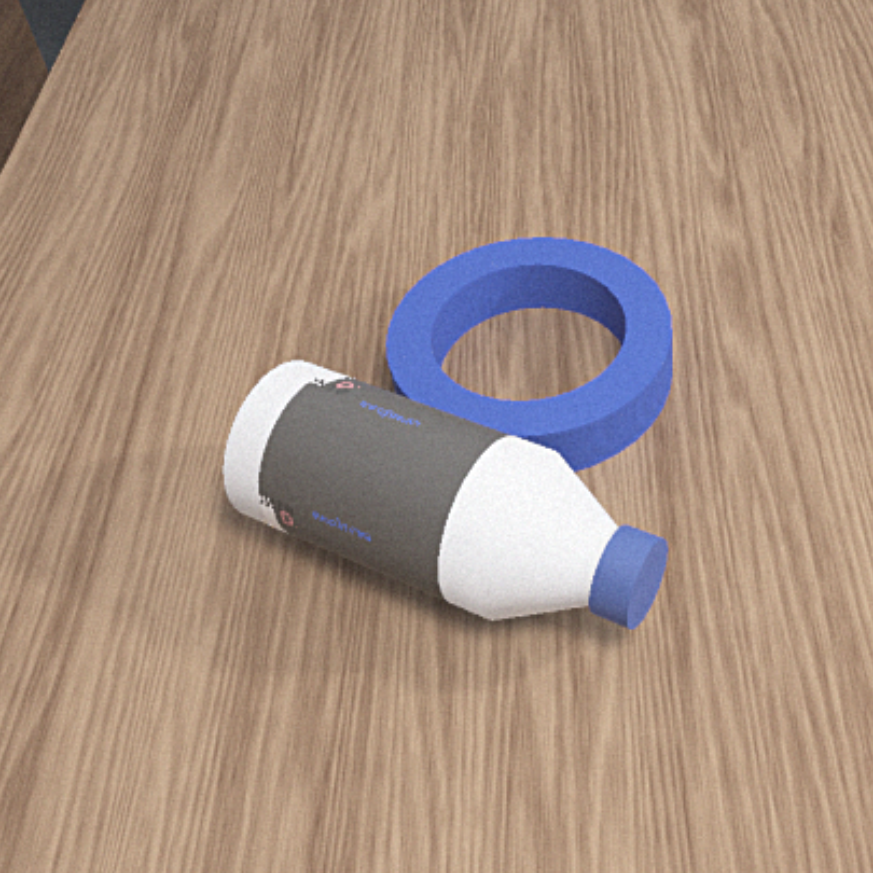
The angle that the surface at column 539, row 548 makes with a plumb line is 44°.
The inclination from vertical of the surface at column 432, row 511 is 51°.
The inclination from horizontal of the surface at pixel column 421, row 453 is 7°.
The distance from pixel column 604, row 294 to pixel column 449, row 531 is 15.0 cm.
